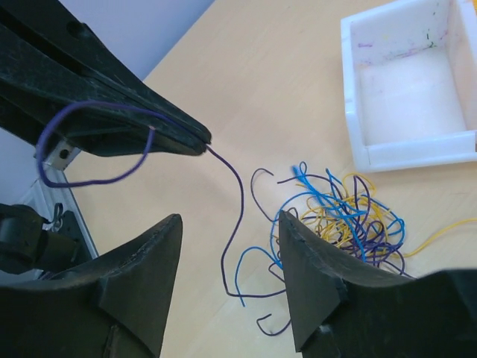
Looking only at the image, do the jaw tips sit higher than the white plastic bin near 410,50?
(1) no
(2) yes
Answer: (1)
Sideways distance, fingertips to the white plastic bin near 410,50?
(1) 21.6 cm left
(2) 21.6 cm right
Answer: (2)
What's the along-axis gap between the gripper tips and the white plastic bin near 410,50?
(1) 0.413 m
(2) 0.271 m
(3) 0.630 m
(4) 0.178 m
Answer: (2)
